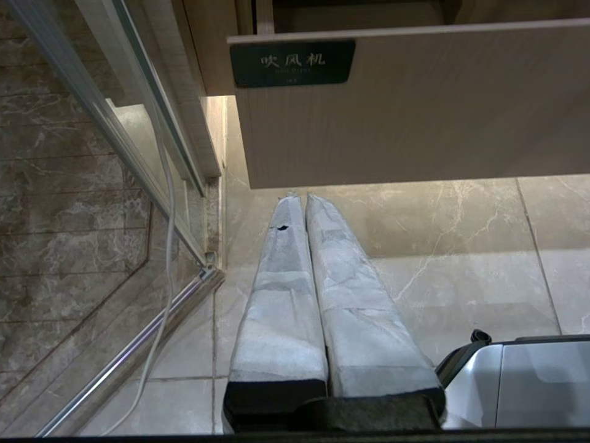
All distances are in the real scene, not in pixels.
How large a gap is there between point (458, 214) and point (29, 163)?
0.826m

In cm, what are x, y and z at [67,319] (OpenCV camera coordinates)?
(-38.0, 16.4, 62.2)

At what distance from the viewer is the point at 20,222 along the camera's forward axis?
26.91 inches

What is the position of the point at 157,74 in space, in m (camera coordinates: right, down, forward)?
(-0.154, -0.162, 0.430)

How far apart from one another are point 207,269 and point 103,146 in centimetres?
34.1

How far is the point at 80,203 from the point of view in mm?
706

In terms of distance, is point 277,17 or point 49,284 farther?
point 49,284

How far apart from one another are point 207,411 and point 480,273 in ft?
1.707

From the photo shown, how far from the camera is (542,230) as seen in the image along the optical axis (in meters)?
0.752

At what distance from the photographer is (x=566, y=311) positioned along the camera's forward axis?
69.8 centimetres

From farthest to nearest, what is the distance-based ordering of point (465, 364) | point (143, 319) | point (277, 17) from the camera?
point (143, 319) → point (277, 17) → point (465, 364)

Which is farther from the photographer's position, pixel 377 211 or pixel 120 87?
pixel 377 211

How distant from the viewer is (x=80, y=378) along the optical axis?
58.7 cm

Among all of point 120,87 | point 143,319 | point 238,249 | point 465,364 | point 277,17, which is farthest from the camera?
point 238,249

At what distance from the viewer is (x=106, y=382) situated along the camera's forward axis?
1.916 ft

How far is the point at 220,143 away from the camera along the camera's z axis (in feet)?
2.365

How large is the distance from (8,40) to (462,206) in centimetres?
102.4

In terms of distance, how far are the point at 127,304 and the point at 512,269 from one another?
26.44 inches

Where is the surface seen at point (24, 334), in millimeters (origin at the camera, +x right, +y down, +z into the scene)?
(-446, 186, 608)

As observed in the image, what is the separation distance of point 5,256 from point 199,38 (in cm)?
51.7

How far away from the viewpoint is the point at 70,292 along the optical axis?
0.639 metres

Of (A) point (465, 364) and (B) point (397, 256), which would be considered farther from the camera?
(B) point (397, 256)

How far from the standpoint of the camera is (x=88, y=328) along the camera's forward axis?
24.45 inches
